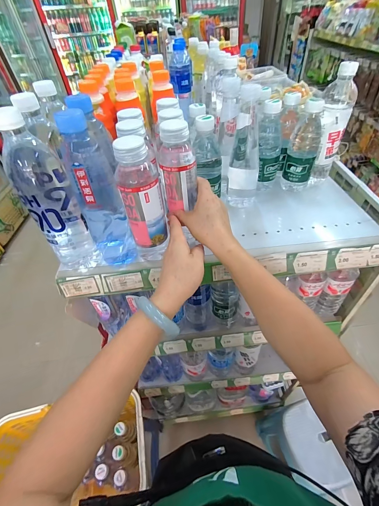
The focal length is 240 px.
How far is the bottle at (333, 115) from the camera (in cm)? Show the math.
Opposite edges: (352, 61), (311, 184)
Real span ≈ 26.8 cm
Apparent span = √((352 - 311)² + (184 - 61)²) = 130 px
Depth = focal length · real span / apparent span = 240 · 26.8 / 130 = 49.5 cm
